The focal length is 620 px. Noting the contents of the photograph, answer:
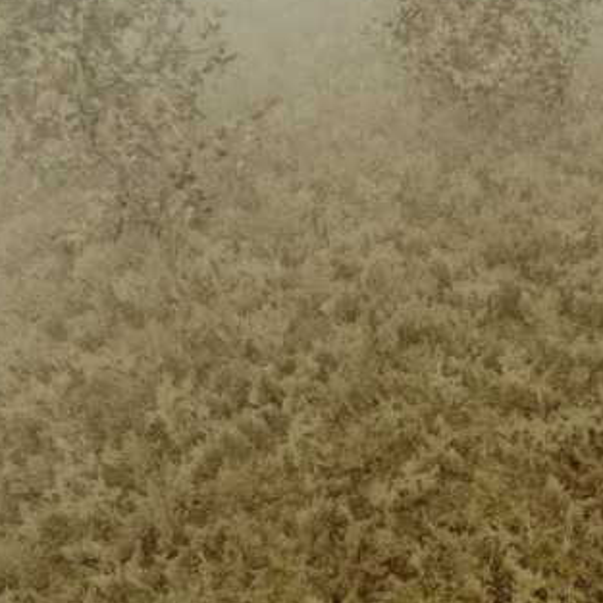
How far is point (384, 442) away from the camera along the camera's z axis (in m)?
5.12

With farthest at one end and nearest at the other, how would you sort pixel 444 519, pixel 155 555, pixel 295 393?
pixel 295 393 → pixel 155 555 → pixel 444 519

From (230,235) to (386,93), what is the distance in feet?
11.8

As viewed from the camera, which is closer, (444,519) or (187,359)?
(444,519)

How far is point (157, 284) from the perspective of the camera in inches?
290

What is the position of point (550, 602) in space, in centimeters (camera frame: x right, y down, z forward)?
(171, 207, 387)

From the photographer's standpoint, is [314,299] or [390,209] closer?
[314,299]

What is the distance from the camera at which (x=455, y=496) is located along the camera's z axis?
16.4 feet

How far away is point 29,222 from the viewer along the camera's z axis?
8448 mm

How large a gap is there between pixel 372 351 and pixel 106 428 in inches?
101

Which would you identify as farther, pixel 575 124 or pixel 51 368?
pixel 575 124

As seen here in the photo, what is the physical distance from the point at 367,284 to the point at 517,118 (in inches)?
137

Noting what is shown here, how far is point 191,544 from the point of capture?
4998 millimetres

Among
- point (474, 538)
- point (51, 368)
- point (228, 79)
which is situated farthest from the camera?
point (228, 79)

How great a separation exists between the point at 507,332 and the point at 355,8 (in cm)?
808

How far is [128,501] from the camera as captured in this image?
5695 mm

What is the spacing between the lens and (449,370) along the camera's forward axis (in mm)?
5825

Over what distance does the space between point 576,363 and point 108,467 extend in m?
4.48

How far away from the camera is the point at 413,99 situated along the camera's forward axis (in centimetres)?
1014

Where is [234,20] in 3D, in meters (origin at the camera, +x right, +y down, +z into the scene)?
(-1.26, -5.60, 13.50)

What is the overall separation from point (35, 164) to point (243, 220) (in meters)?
2.99

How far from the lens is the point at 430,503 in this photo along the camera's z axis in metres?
5.00

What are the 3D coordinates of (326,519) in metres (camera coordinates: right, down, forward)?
(0.22, 1.84, 5.02)
